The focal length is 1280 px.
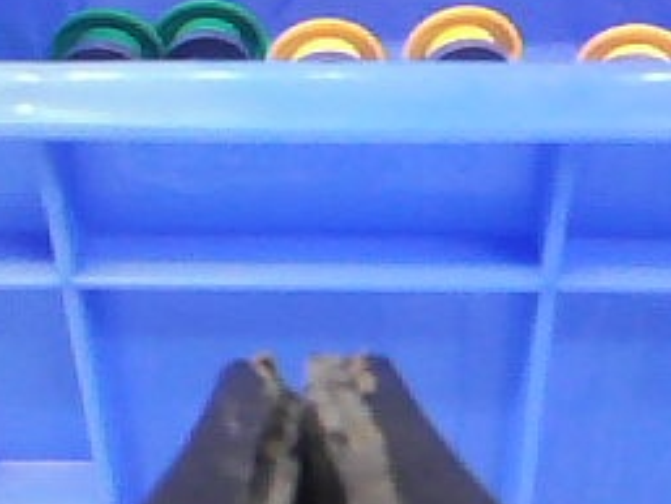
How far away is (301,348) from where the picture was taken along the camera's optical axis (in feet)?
0.62

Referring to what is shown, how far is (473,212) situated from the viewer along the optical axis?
0.556ft

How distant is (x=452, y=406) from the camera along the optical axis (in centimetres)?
19.6

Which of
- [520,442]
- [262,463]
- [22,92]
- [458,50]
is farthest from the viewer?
[458,50]

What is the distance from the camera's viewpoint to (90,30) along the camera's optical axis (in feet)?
1.30

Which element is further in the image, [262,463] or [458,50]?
[458,50]

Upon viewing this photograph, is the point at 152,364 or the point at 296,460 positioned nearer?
the point at 296,460

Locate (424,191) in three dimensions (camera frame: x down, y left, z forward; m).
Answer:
(-0.008, -0.011, 0.167)

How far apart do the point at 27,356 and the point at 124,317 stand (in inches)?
0.73

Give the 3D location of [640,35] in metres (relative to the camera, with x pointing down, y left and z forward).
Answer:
(-0.067, -0.094, 0.395)

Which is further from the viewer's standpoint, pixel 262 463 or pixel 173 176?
pixel 173 176

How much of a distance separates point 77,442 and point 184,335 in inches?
1.27

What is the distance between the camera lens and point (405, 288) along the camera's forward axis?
0.17 metres

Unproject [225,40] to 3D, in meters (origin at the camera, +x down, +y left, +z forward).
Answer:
(-0.066, 0.034, 0.395)

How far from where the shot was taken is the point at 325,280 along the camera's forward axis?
0.570 feet

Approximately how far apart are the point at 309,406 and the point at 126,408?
0.318ft

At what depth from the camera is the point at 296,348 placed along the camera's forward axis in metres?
0.19

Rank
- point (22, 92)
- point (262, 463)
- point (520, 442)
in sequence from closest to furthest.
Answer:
point (262, 463) < point (22, 92) < point (520, 442)

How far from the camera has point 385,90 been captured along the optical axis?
15.6 centimetres

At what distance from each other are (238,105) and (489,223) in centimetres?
3.8

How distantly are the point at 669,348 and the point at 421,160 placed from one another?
0.05 metres

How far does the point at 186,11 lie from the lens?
15.95 inches

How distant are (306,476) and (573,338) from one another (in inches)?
3.28
